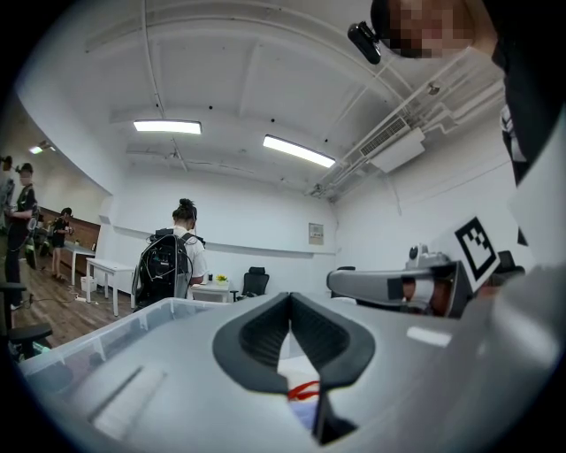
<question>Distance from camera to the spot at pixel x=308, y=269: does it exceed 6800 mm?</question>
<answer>no</answer>
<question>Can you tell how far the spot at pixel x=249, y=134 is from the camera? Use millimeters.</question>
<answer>about 2095 mm</answer>
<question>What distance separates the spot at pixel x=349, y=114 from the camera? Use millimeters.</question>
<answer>about 1665 mm</answer>
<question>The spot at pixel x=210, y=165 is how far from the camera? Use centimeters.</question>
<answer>about 255.0 cm</answer>
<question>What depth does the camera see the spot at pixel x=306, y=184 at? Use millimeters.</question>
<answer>about 3079 mm</answer>
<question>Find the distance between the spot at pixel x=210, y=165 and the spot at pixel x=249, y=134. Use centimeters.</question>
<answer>about 116.0 cm</answer>
